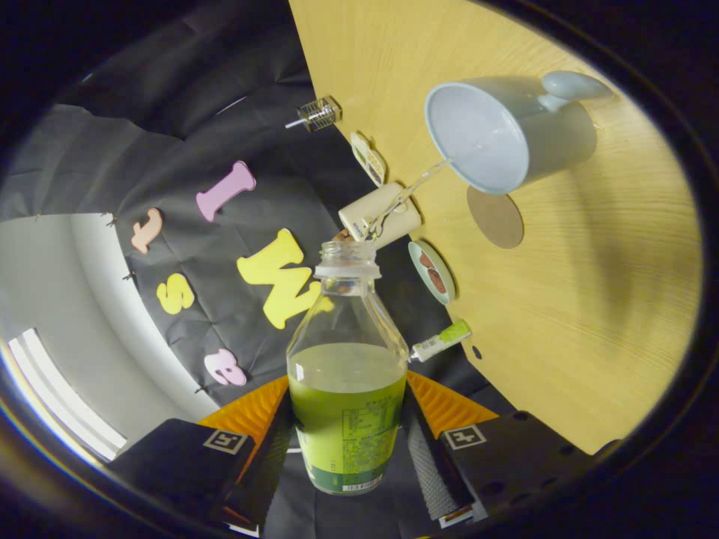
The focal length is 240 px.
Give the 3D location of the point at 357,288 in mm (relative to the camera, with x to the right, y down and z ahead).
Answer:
(-1, 10, 112)

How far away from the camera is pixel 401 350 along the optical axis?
110 mm

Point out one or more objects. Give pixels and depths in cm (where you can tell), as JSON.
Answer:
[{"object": "clear uncapped bottle", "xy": [347, 374]}, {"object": "cream cylinder holder", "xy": [380, 215]}, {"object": "small green dish", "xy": [433, 271]}, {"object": "white-and-green tube", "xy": [440, 341], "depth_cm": 61.1}, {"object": "wooden table", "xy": [581, 314]}, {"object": "small round ornament", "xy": [368, 159]}]

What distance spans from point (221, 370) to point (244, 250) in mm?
740

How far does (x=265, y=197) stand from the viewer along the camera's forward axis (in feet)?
2.735

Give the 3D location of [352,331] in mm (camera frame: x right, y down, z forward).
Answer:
(-3, 31, 104)

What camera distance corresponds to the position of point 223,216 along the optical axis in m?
0.858

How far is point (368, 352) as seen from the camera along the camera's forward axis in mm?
101

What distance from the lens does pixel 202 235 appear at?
879 millimetres

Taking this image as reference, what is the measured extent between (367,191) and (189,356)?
52.05 inches

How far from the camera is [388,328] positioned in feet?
0.369

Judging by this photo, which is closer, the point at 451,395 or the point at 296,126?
the point at 451,395

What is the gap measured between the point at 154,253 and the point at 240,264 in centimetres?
57.7

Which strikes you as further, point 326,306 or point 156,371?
point 156,371

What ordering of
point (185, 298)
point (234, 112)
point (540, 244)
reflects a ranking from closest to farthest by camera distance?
1. point (540, 244)
2. point (234, 112)
3. point (185, 298)

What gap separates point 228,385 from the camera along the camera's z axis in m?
1.010

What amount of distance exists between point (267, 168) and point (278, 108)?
32.7 centimetres

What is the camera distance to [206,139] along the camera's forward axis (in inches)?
30.18
